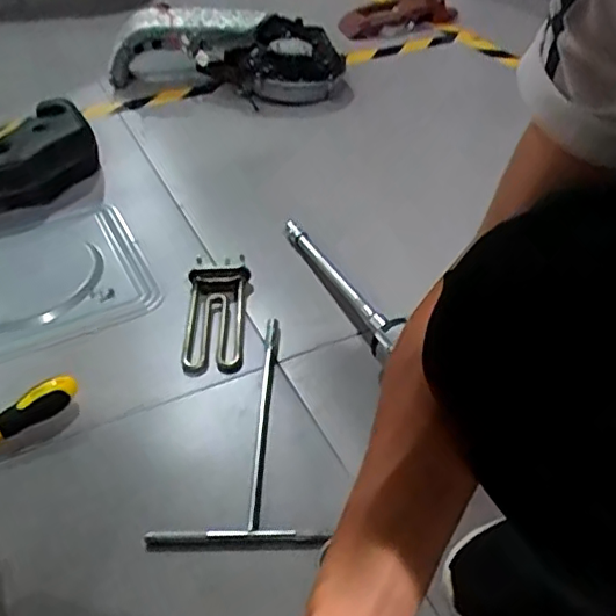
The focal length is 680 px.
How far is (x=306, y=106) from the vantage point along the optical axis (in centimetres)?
122.8

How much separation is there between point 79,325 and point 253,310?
20.7 cm

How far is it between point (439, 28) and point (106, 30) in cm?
75.3

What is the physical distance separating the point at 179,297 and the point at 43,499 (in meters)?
0.311

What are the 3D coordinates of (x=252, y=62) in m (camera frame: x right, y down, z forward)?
(-0.103, -0.457, 1.268)

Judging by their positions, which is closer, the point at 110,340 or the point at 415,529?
the point at 415,529

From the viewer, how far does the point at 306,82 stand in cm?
125.9

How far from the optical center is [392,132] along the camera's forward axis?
4.346 feet

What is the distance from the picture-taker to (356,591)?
32.2 cm

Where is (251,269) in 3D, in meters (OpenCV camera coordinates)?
(-0.072, -0.049, 0.868)

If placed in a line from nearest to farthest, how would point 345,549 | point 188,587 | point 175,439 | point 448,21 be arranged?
point 345,549 < point 188,587 < point 175,439 < point 448,21

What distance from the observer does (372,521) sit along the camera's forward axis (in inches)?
13.51

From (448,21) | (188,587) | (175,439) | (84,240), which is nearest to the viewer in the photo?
(188,587)

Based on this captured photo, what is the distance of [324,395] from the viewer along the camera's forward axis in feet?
2.358

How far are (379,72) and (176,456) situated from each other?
95.1 cm

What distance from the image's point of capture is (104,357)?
0.767 meters

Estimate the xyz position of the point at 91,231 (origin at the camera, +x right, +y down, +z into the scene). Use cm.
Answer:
(-32.0, -11.3, 100.8)

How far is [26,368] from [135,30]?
799 millimetres

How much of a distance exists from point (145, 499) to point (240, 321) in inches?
9.43

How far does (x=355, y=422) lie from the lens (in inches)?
28.20

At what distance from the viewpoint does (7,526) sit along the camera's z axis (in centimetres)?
60.8

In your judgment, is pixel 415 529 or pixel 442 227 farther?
pixel 442 227

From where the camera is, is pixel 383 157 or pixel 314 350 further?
pixel 383 157
